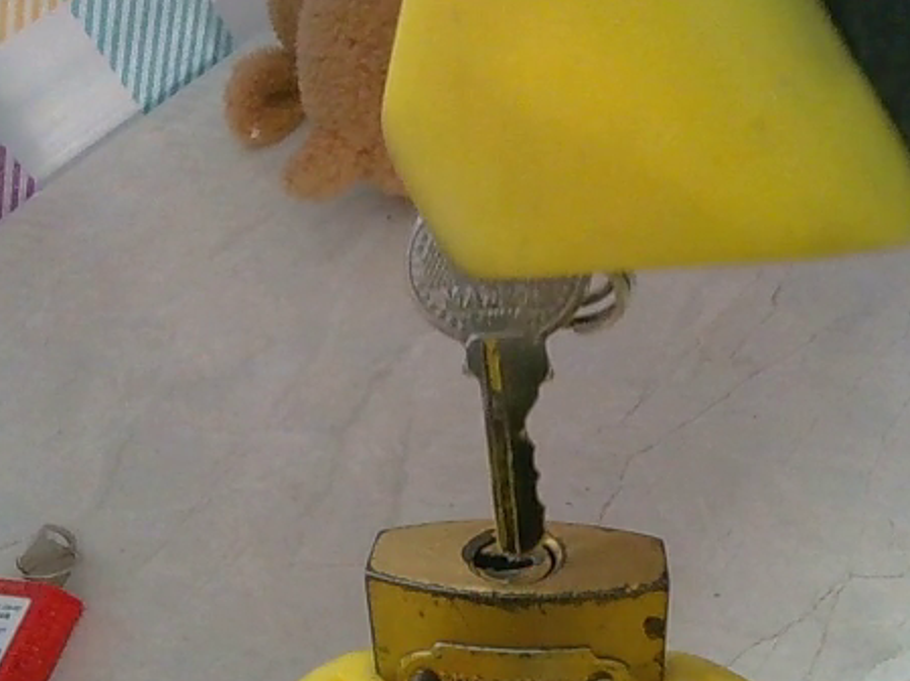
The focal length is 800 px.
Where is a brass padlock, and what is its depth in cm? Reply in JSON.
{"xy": [525, 679], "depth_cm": 8.2}
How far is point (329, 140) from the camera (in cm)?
37.1
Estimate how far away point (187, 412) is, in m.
0.371
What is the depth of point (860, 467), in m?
0.276
